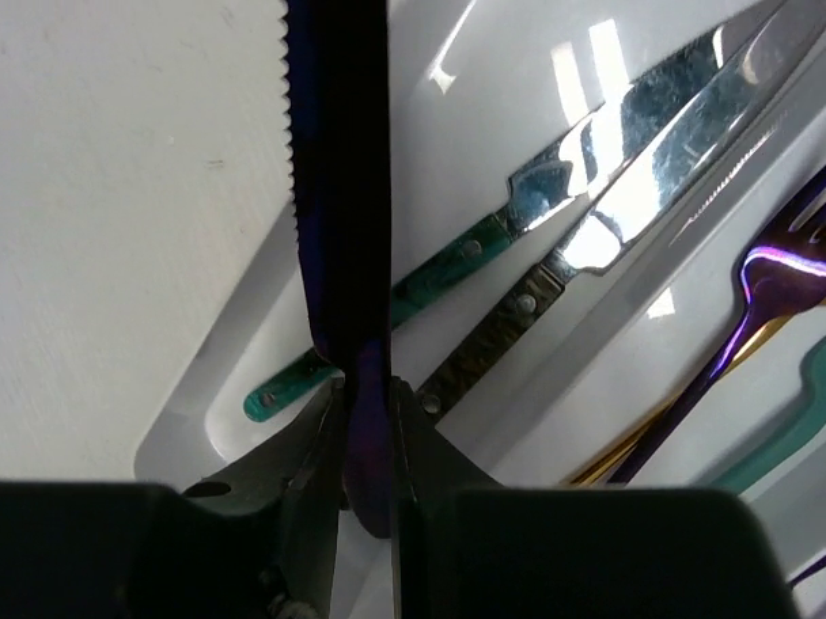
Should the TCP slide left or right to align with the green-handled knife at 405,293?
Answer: right
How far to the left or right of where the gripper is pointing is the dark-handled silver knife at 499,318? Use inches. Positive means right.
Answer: 1.6
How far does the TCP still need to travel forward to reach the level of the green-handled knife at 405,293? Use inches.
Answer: 1.6
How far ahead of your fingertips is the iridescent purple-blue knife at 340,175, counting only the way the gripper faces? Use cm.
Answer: 1.5
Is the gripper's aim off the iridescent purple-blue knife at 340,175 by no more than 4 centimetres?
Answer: no
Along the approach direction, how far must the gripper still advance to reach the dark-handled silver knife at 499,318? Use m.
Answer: 0.032
